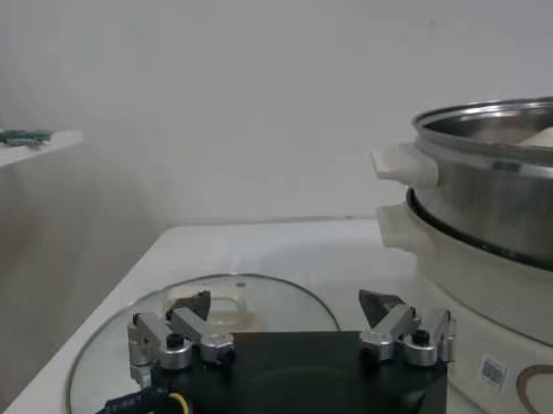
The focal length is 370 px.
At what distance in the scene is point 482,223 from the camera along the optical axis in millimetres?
250

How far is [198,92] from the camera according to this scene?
2.106 feet

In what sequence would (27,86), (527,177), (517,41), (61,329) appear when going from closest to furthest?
(527,177) → (517,41) → (27,86) → (61,329)

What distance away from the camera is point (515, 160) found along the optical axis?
0.724ft

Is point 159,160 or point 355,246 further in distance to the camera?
point 159,160

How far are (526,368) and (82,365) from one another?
401 millimetres

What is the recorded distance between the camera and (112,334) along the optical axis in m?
0.42

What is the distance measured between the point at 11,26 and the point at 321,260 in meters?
0.66

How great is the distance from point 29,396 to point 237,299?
0.723ft

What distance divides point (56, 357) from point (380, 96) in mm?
591

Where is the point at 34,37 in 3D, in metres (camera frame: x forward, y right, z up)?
(0.626, -0.419, 0.293)

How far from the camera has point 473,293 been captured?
0.894ft

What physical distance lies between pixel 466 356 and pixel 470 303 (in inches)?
1.81

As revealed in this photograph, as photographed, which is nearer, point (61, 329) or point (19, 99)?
point (19, 99)

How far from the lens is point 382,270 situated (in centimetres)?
52.2

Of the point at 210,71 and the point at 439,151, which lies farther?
the point at 210,71

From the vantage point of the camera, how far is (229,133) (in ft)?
2.18

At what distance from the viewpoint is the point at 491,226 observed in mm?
244

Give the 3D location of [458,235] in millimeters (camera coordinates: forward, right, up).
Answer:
(268, 131, -21)

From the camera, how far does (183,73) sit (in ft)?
2.08

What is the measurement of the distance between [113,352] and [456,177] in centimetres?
37.9

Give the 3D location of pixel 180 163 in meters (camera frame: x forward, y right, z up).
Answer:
(0.690, -0.180, 0.081)

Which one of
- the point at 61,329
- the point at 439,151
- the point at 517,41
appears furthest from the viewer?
the point at 61,329
